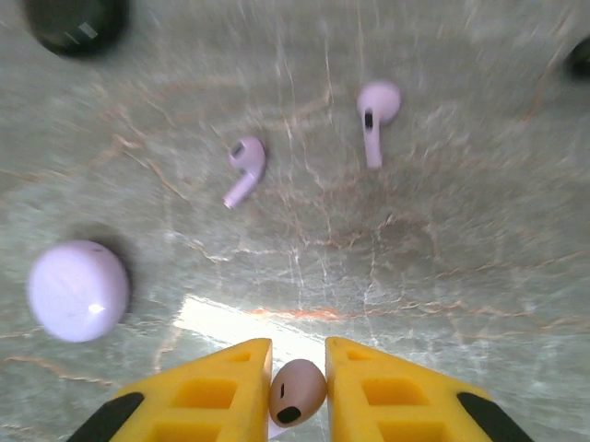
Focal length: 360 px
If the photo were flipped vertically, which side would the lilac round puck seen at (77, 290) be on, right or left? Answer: Left.
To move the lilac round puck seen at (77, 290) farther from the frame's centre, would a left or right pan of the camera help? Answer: Right.
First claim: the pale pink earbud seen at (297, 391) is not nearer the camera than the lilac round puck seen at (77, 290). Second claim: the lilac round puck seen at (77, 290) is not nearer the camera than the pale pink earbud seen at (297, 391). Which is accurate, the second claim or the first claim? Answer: The second claim.
